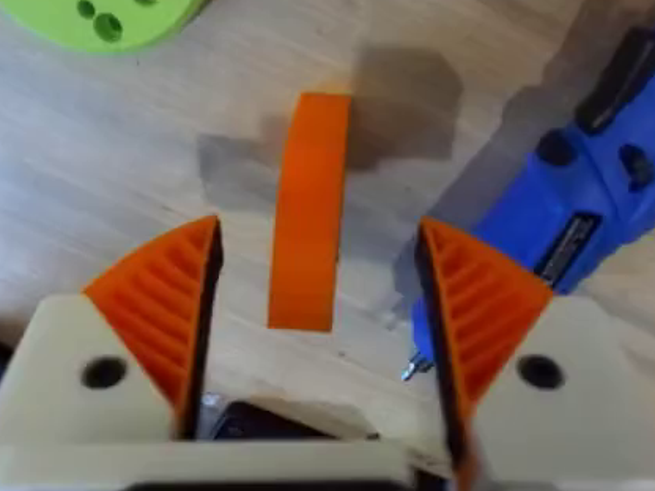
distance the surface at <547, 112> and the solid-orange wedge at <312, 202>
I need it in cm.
11.3
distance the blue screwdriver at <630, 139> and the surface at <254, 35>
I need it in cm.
14.0
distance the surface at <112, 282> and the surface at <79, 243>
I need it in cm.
15.5
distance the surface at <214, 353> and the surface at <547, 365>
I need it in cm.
22.9
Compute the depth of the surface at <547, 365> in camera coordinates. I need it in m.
0.120
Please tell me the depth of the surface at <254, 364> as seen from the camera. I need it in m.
0.323
